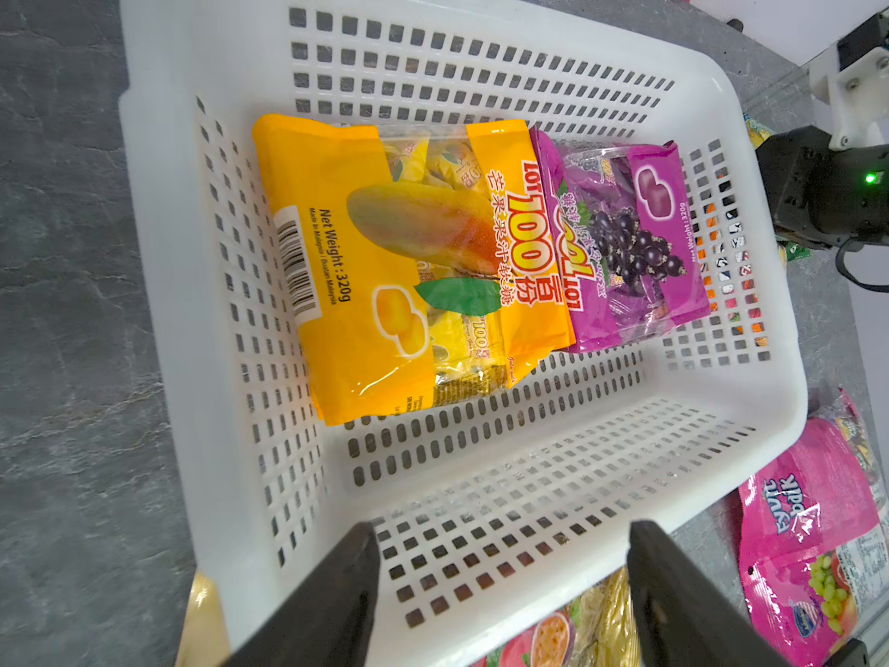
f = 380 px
finger alignment to the yellow mango bag seen at (422,276) (centimeters; count right and down as positive): [-4, -3]
the white basket seen at (503,487) separation from fingertips (centimeters): 14
forward gripper travel left to the yellow mango bag seen at (422,276) (centimeters): 11
